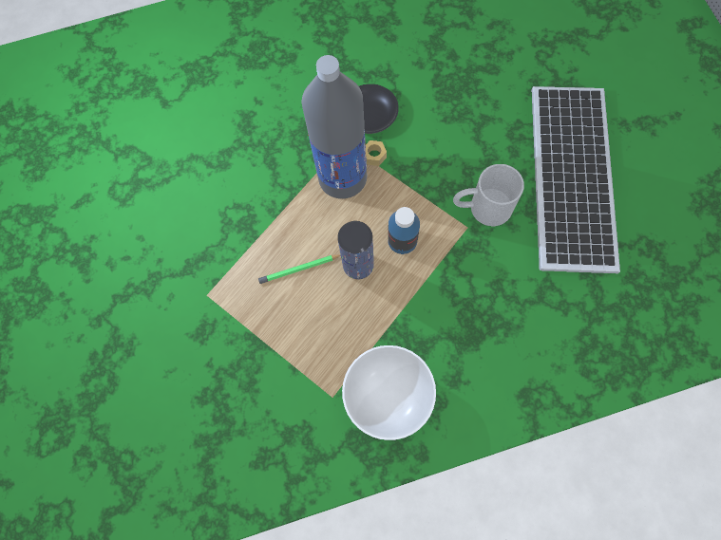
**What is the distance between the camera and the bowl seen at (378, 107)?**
About 112 cm from the camera.

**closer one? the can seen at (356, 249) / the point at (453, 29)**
It's the can seen at (356, 249).

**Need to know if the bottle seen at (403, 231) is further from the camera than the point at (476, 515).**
no

